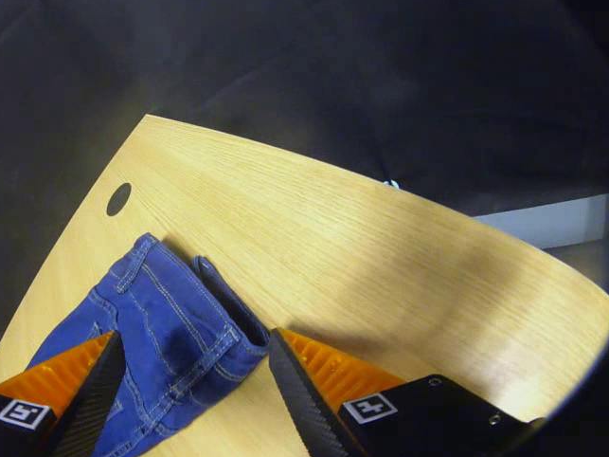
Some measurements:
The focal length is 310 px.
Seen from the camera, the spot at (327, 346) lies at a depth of 127 mm.
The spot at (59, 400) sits 57 mm from the camera.
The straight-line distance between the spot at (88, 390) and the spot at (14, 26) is 481 mm.
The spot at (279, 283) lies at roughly 182 mm from the camera.
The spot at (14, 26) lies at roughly 168 mm from the camera.
